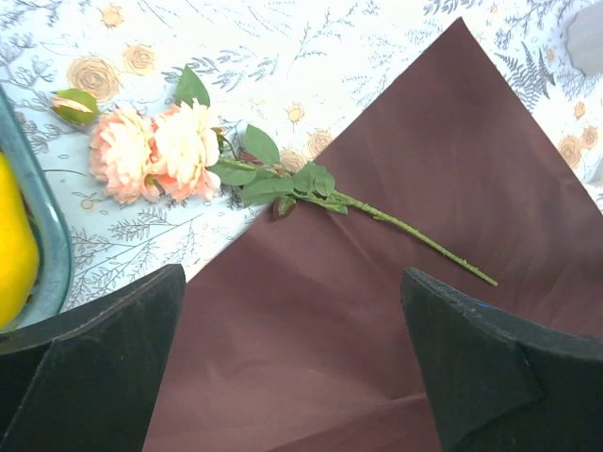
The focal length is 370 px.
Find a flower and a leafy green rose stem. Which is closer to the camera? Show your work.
Flower: at (122, 160), depth: about 26.2 cm
Leafy green rose stem: at (340, 198), depth: about 35.1 cm
Depths: 26.2 < 35.1
Closer: flower
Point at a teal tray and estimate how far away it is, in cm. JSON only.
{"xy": [55, 273], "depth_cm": 23.2}
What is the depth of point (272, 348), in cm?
35.7
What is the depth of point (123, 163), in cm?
26.3
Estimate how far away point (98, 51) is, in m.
0.302
